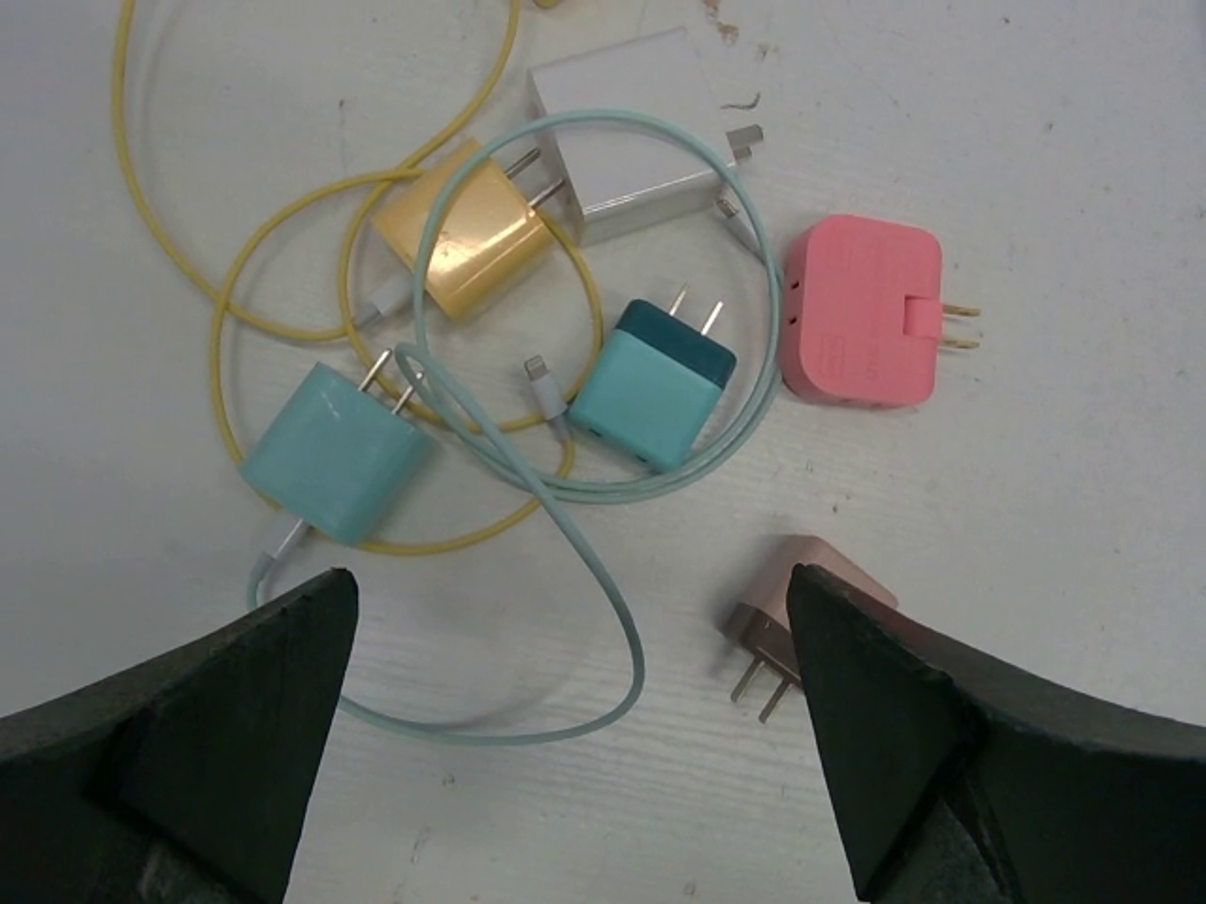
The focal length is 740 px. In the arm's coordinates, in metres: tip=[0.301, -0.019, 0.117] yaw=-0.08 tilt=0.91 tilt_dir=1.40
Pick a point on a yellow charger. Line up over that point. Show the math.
Yellow charger: at (492, 240)
Where the gripper would land: (550, 549)
Offset right in the picture ≈ -0.021 m
Offset up in the picture ≈ 0.096 m
Picture right, in the arm's axes = (cos(yaw), sin(yaw)) = (cos(-0.08), sin(-0.08)) = (0.997, -0.080)
Picture up, in the arm's axes = (-sin(yaw), cos(yaw)) = (0.080, 0.997)
Move = offset right × picture right + offset up × picture up = -0.021 × (0.997, -0.080) + 0.096 × (0.080, 0.997) = (-0.013, 0.097) m
Goal = tip + move = (0.301, -0.019) + (-0.013, 0.097) = (0.288, 0.078) m
Distance to move = √((-0.013)² + 0.097²) = 0.098 m
Lined up to begin with (within 0.02 m)? 0.098 ≥ 0.02, so no
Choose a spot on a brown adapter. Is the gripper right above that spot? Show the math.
Brown adapter: at (760, 629)
Where the gripper would land: (550, 549)
Offset right in the picture ≈ 0.066 m
Offset up in the picture ≈ -0.025 m
Picture right, in the arm's axes = (cos(yaw), sin(yaw)) = (cos(-0.08), sin(-0.08)) = (0.997, -0.080)
Picture up, in the arm's axes = (-sin(yaw), cos(yaw)) = (0.080, 0.997)
Move = offset right × picture right + offset up × picture up = 0.066 × (0.997, -0.080) + (-0.025) × (0.080, 0.997) = (0.064, -0.030) m
Goal = tip + move = (0.301, -0.019) + (0.064, -0.030) = (0.365, -0.049) m
Distance to move = √(0.064² + (-0.030)²) = 0.071 m
Lined up (within 0.02 m)? 0.071 ≥ 0.02, so no
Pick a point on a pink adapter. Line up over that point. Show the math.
Pink adapter: at (863, 311)
Where the gripper would land: (550, 549)
Offset right in the picture ≈ 0.107 m
Offset up in the picture ≈ 0.083 m
Picture right, in the arm's axes = (cos(yaw), sin(yaw)) = (cos(-0.08), sin(-0.08)) = (0.997, -0.080)
Picture up, in the arm's axes = (-sin(yaw), cos(yaw)) = (0.080, 0.997)
Move = offset right × picture right + offset up × picture up = 0.107 × (0.997, -0.080) + 0.083 × (0.080, 0.997) = (0.113, 0.074) m
Goal = tip + move = (0.301, -0.019) + (0.113, 0.074) = (0.414, 0.055) m
Distance to move = √(0.113² + 0.074²) = 0.135 m
Lined up to begin with (within 0.02 m)? 0.135 ≥ 0.02, so no
